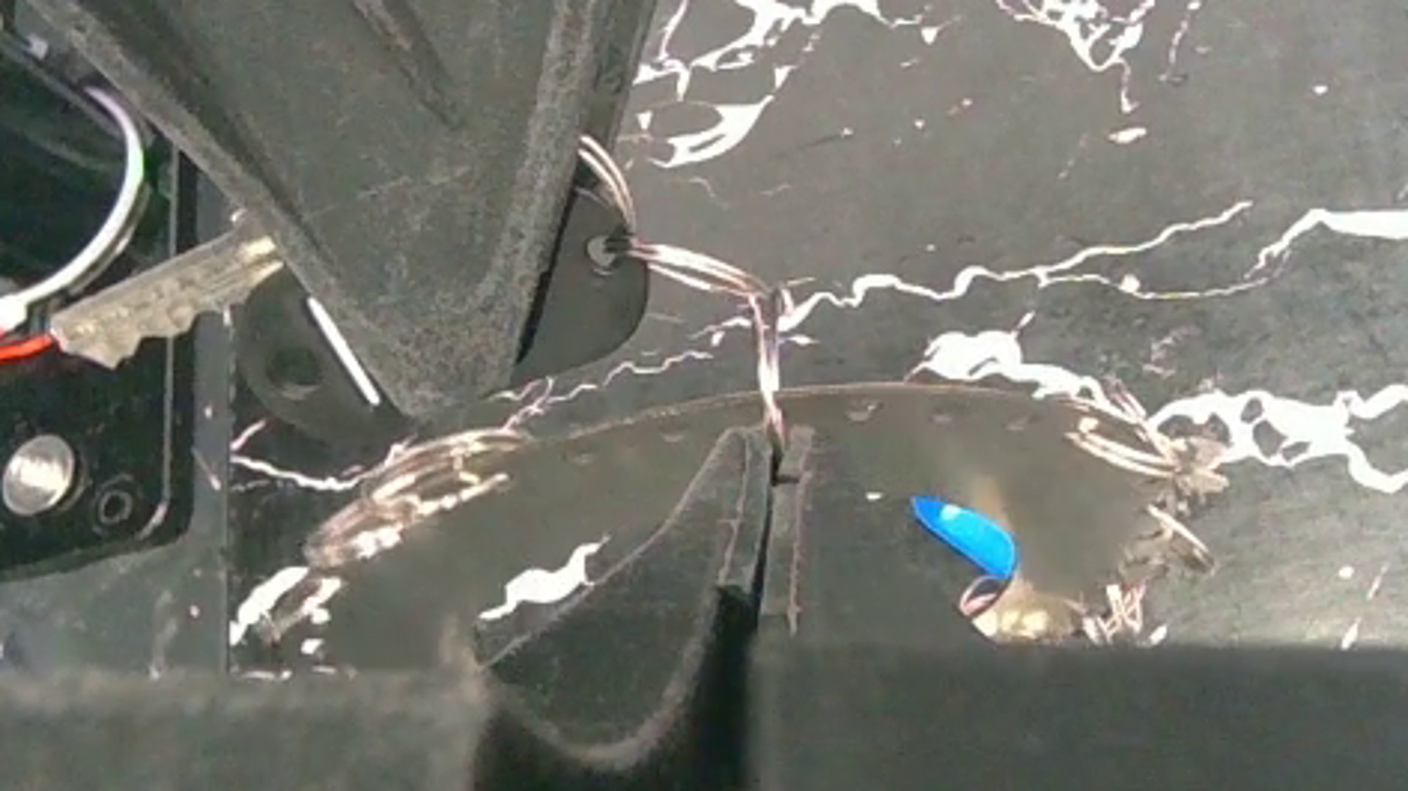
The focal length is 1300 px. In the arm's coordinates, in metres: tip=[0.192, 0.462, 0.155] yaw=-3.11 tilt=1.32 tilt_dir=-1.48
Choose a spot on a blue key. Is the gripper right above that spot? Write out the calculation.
Blue key: pixel (970, 532)
Going straight down, the gripper lands at: (935, 656)
Gap right in the image ≈ 0.009 m
Gap up in the image ≈ 0.025 m
Image right, in the arm's axes = (cos(yaw), sin(yaw)) = (cos(-3.11), sin(-3.11)) = (-1.000, -0.032)
Image up, in the arm's axes = (-sin(yaw), cos(yaw)) = (0.032, -1.000)
Move = gap right × image right + gap up × image up = 0.009 × (-1.000, -0.032) + 0.025 × (0.032, -1.000) = (-0.008, -0.025) m
New position = tip + move = (0.192, 0.462) + (-0.008, -0.025) = (0.184, 0.437) m
Distance to move = √((-0.008)² + (-0.025)²) = 0.026 m
Lined up (within 0.02 m)? 0.026 ≥ 0.02, so no
